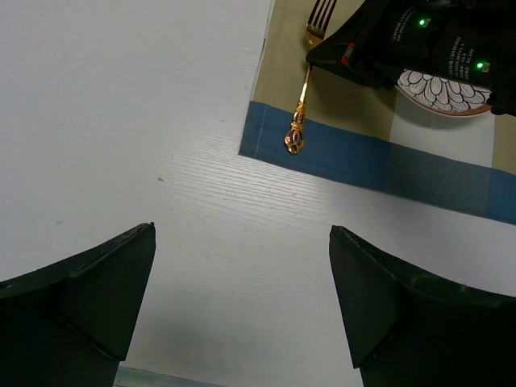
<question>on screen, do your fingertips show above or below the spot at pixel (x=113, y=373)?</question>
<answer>The fingertips appear above the spot at pixel (x=113, y=373) in the image.</answer>
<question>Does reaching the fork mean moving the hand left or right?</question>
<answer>Right for the fork.</answer>
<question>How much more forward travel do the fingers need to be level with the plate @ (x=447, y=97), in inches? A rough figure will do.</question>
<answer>Approximately 11 inches.</answer>
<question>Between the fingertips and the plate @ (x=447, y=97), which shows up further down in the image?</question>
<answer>The fingertips are further down in the image.</answer>
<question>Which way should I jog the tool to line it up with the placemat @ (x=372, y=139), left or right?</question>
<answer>From what I can see, right.</answer>
